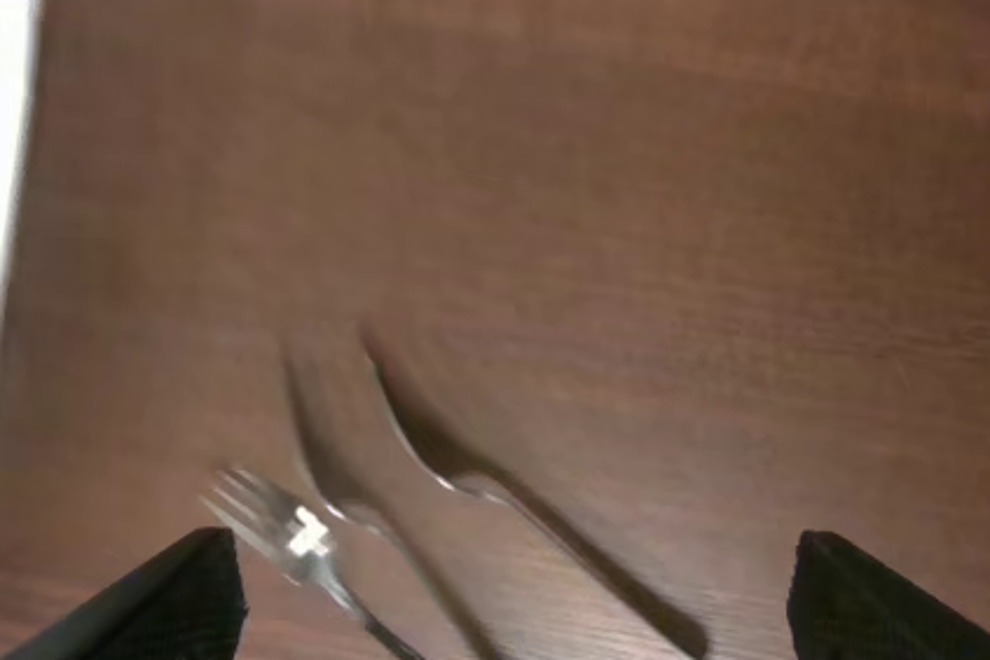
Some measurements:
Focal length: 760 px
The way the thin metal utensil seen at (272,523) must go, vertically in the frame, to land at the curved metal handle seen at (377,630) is down.
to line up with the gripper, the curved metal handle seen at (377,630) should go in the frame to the right.
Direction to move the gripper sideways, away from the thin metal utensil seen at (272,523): right.
